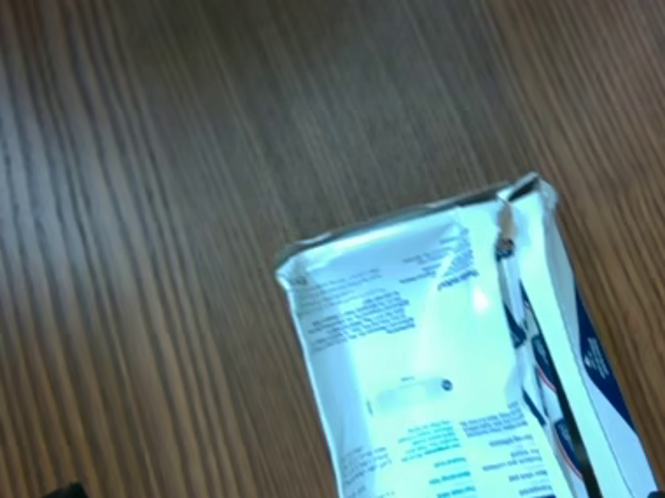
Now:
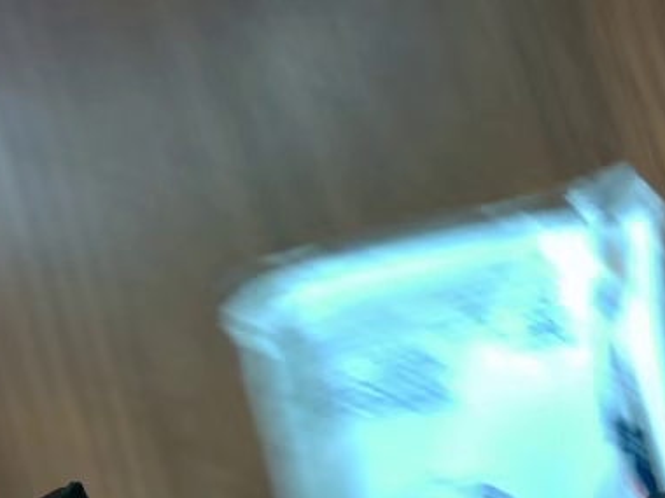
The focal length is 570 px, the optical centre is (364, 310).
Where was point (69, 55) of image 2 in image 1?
[165, 129]
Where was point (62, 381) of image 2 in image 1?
[164, 337]
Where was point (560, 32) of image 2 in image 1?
[484, 80]
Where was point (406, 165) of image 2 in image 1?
[383, 178]
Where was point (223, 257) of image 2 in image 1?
[264, 249]
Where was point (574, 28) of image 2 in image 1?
[494, 76]
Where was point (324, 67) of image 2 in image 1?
[325, 120]
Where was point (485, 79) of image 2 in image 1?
[434, 117]
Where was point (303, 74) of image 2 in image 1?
[312, 126]
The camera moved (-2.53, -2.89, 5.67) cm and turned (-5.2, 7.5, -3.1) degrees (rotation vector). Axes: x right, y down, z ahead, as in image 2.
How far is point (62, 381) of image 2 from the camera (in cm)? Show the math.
In image 1: (164, 337)
Lens distortion: small
Without the rotation = (164, 337) rotated by (5.2, -7.5, 3.1) degrees = (76, 272)
Shift in y = 272 − 381 = -109 px
Pixels from centre = 272 − 310 = -38 px
Depth = (focal length × move down − pixels from centre × move ahead) ÷ shift = (570 × (-2.89) − (-38) × 5.67) ÷ (-109) = (-1647.3 − (-215.46)) ÷ (-109) = -1431.84 ÷ (-109) = 13.1 cm
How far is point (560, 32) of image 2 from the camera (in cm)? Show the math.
In image 1: (484, 80)
Lens distortion: small
Without the rotation = (484, 80) rotated by (5.2, -7.5, 3.1) degrees = (425, 28)
Shift in x = 425 − 560 = -135 px
Pixels from centre = 425 − 364 = 61 px
Depth = (focal length × move right − pixels from centre × move ahead) ÷ shift = (570 × (-2.53) − 61 × 5.67) ÷ (-135) = (-1442.1 − 345.87) ÷ (-135) = -1787.97 ÷ (-135) = 13.2 cm
